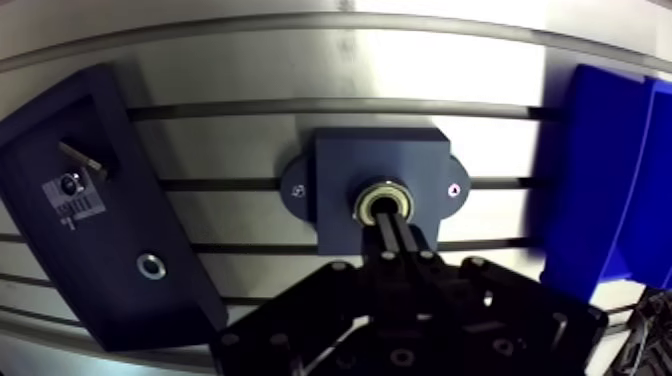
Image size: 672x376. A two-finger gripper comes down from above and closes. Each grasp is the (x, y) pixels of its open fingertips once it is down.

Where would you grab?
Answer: [[49, 165], [106, 196]]

